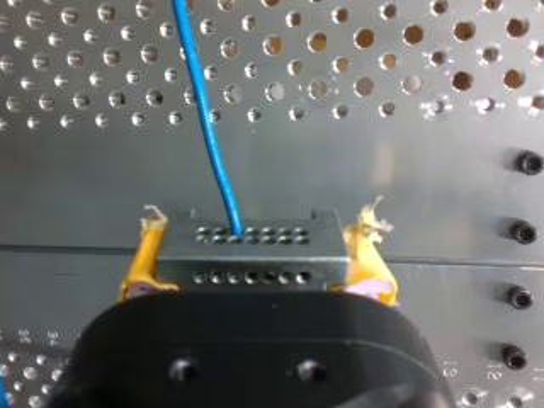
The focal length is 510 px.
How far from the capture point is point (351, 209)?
0.792 feet

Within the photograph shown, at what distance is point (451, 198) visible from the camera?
0.758 ft

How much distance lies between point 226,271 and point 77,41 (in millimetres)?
187

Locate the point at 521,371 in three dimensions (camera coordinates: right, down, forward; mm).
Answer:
(116, 78, 244)

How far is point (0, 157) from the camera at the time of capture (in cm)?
27.4

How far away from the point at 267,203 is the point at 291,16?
0.282 ft

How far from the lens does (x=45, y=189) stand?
27.3 cm

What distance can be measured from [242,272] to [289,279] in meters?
0.011

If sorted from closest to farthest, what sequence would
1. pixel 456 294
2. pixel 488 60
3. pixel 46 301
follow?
pixel 488 60 → pixel 456 294 → pixel 46 301

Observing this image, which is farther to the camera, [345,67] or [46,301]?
[46,301]

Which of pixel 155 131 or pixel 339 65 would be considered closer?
pixel 339 65

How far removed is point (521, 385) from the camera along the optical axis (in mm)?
245

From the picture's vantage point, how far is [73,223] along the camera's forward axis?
274 millimetres

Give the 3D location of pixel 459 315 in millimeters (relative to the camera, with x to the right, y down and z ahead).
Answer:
(88, 52, 243)

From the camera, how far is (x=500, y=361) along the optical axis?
0.244 meters

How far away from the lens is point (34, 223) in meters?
0.279

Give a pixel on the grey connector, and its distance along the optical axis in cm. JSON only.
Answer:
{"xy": [247, 262], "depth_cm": 11.0}

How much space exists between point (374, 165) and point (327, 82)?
0.043m

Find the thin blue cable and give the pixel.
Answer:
(209,135)
